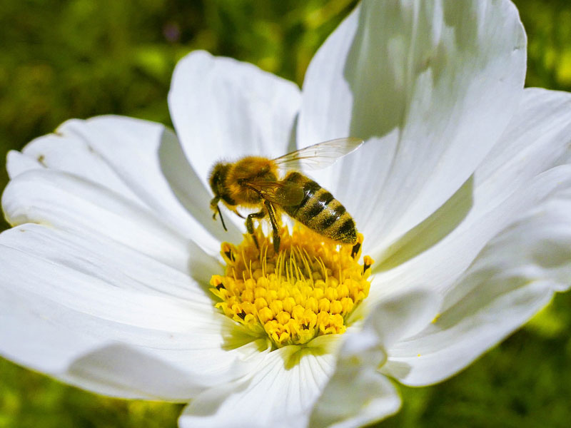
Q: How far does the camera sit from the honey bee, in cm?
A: about 7.8 centimeters
